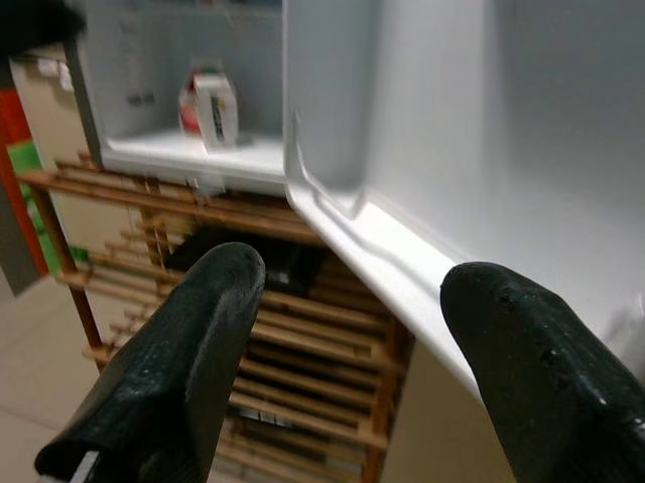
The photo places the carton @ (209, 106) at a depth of 59 centimetres.
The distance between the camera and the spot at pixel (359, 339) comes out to 61 centimetres.
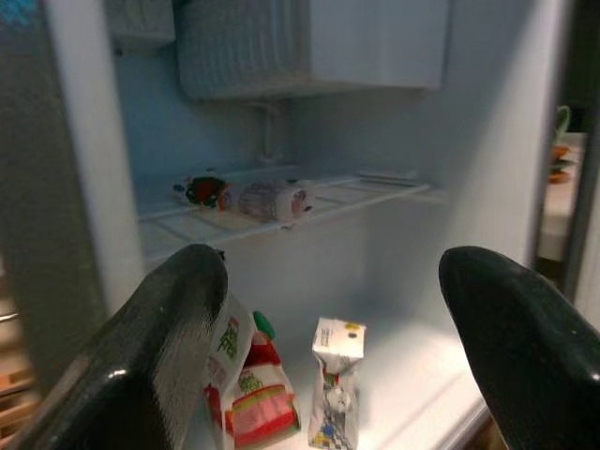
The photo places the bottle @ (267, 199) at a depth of 27 centimetres.
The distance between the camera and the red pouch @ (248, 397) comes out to 30 centimetres.
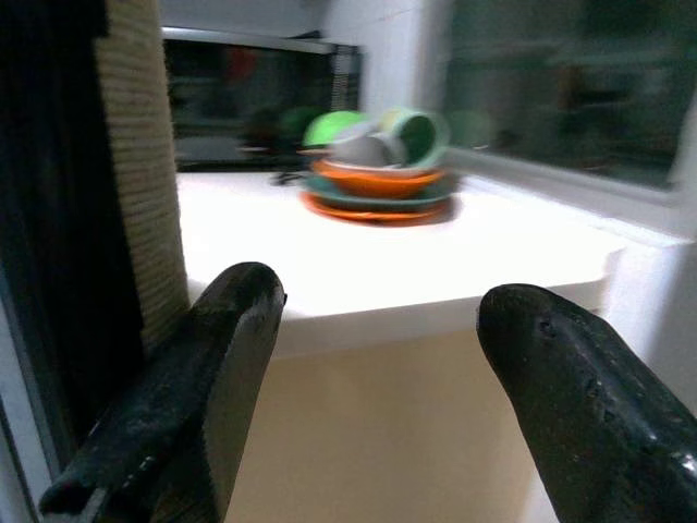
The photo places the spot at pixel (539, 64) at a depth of 88 centimetres.
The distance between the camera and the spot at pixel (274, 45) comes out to 94 centimetres.
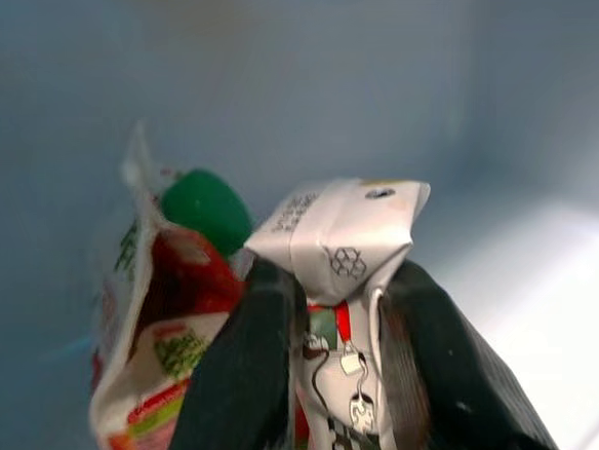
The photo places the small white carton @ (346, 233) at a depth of 8 centimetres.
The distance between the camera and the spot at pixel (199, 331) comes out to 10 centimetres.
